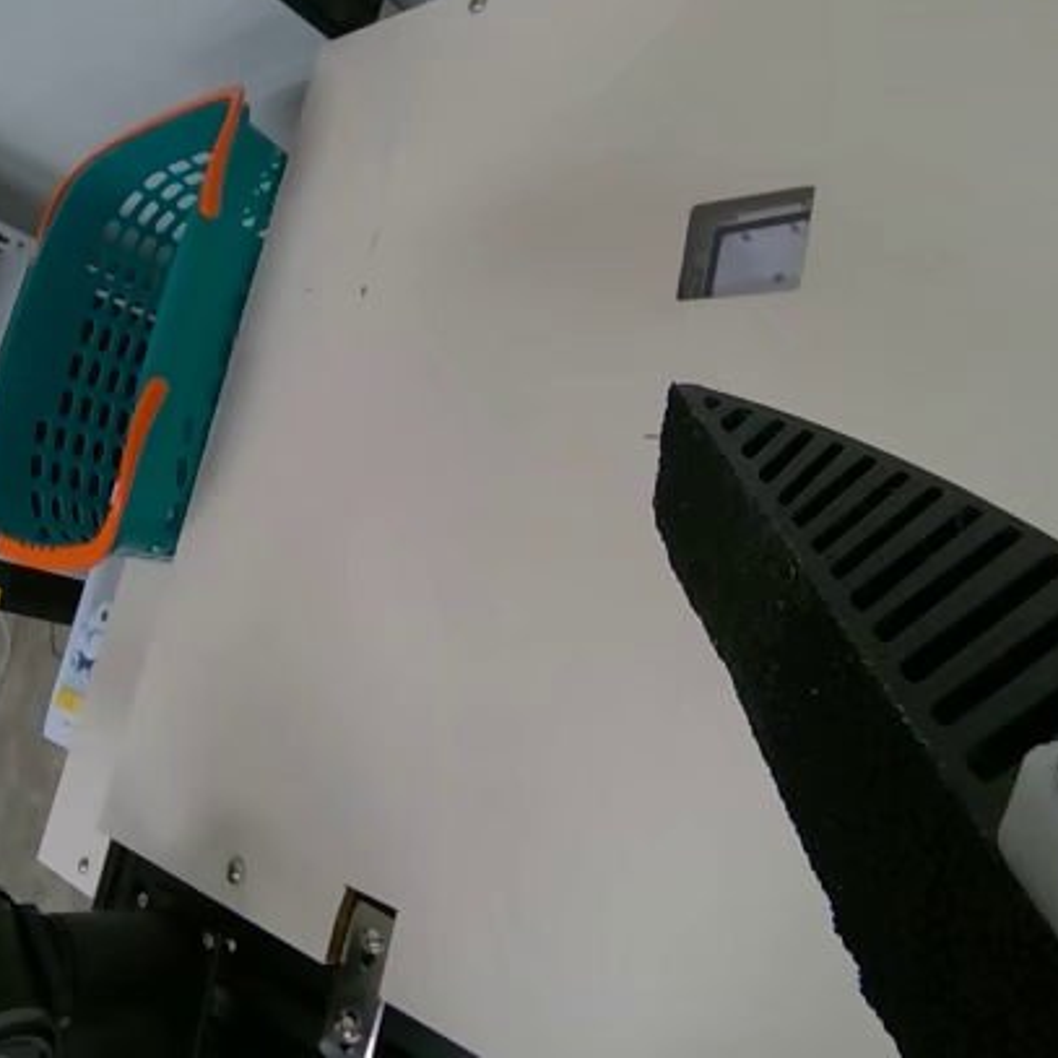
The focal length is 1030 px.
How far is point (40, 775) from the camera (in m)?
2.119
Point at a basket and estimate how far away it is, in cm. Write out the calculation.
Pixel: (100, 409)
Edge pixels: (53, 570), (184, 107)
Size in pixels = √((184 − 53)² + (570 − 107)²) = 481 px
True size ≈ 39.5 cm
Depth = focal length × true size / size in pixels = 1030 × 39.5 / 481 = 84.6 cm
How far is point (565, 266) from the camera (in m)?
0.549
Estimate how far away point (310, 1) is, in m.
0.764
